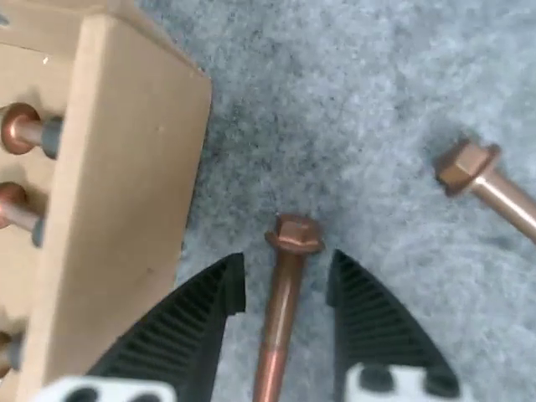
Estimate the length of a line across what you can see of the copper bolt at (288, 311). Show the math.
Real size: about 5.4 cm
Edges: (283, 373), (296, 215)
Apparent size = sqrt((296 - 283)^2 + (373 - 215)^2) = 159 px
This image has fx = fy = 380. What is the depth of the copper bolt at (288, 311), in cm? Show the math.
Distance from the camera = focal length * real size / apparent size = 380 * 5.4 / 159 = 12.9 cm
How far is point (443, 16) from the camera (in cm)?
11.8
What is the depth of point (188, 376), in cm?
7.8
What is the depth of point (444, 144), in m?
0.12
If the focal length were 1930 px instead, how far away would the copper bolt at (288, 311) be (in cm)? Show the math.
Distance from the camera = focal length * real size / apparent size = 1930 * 5.4 / 159 = 65.5 cm
